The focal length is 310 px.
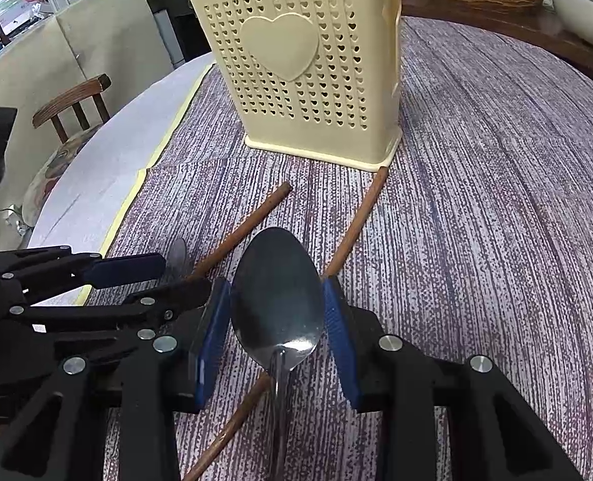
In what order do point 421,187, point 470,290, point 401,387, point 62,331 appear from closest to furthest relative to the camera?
point 401,387, point 62,331, point 470,290, point 421,187

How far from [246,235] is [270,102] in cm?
10.4

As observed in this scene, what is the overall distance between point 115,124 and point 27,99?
57.2 centimetres

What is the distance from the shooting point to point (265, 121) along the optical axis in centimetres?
24.0

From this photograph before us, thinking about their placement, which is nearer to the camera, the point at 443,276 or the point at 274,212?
the point at 443,276

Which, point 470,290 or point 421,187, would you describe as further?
point 421,187

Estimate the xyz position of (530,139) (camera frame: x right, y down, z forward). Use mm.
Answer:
(214, -82, 211)

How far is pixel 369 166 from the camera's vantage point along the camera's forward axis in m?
0.222

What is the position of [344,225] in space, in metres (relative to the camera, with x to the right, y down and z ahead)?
(0.031, -0.010, 0.199)

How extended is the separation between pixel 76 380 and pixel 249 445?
0.100 metres

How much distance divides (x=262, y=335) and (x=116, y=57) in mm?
1015

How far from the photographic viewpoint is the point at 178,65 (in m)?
0.912

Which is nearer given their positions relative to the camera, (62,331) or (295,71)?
(62,331)

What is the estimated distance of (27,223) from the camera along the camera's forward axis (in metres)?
0.501

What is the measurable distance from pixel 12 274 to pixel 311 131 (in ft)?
0.719

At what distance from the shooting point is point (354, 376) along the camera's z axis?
2.99 inches

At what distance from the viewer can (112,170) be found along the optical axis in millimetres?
297

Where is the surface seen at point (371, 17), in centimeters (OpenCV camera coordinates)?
(4.2, -11.6, 13.0)

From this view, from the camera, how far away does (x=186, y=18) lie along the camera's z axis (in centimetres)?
75.3

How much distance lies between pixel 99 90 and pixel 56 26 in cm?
31.4

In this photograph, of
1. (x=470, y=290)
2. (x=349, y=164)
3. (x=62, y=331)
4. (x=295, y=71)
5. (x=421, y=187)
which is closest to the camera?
(x=62, y=331)

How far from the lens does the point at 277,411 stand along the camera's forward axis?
0.365 feet

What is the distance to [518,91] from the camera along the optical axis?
0.258m
